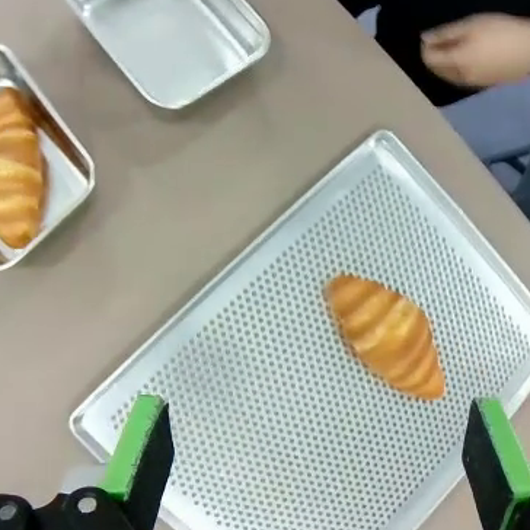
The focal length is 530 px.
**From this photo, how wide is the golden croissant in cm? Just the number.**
7.0

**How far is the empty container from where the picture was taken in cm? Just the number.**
47.2

